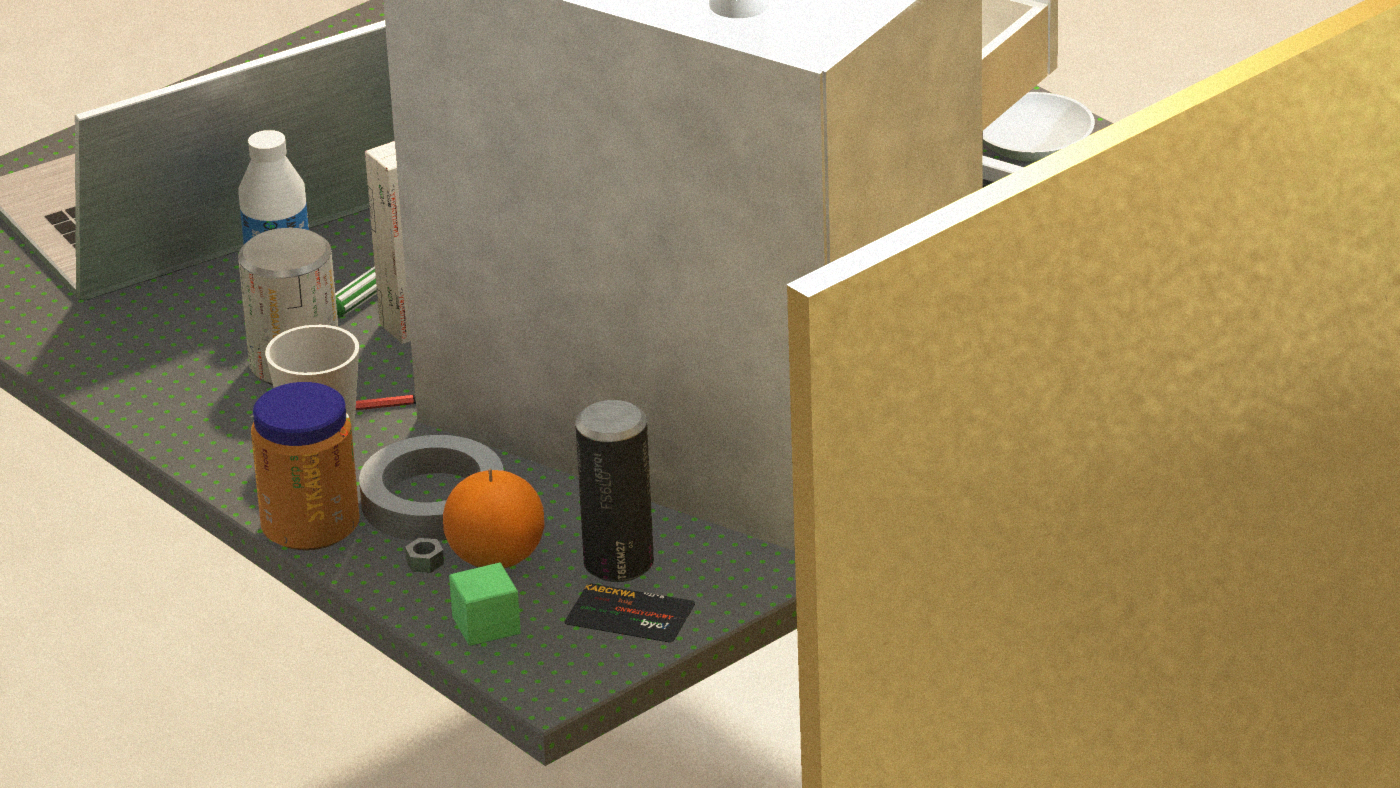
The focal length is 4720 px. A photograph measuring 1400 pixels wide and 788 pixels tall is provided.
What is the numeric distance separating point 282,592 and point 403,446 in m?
1.250

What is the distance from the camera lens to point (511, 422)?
3678mm

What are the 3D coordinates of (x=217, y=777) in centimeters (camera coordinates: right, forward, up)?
(-47.3, 462.7, -37.6)

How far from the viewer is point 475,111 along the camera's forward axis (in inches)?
139.20

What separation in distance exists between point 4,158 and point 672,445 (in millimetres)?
824

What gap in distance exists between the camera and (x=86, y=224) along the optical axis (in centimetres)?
385.0

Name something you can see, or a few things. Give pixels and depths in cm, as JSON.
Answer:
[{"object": "jar", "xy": [304, 466], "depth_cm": 354.5}]

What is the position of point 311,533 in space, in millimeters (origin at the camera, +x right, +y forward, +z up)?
(-295, 3578, -106)

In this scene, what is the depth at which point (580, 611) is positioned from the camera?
351.2cm

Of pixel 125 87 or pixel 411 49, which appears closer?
pixel 411 49

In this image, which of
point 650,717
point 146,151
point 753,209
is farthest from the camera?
point 650,717

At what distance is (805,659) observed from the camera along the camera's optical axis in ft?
10.049

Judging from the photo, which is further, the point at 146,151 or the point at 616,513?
the point at 146,151

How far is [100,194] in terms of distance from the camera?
12.582ft

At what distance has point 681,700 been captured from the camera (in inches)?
185.30

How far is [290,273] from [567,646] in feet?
1.441

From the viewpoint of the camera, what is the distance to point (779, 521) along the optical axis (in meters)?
3.563

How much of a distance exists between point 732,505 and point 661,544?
0.202ft
